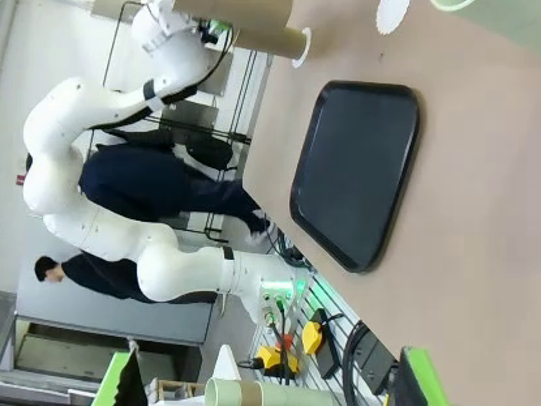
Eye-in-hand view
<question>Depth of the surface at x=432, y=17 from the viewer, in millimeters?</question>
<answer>Approximately 579 millimeters.</answer>
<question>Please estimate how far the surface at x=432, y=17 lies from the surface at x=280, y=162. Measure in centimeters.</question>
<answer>approx 51.5 centimeters</answer>
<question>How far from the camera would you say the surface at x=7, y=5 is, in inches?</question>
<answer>139.2 inches or so.</answer>
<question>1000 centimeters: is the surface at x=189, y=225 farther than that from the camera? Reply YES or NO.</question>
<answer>NO</answer>
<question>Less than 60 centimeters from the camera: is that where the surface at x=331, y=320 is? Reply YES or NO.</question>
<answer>NO</answer>
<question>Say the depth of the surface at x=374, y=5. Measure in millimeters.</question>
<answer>Maybe 741 millimeters.</answer>
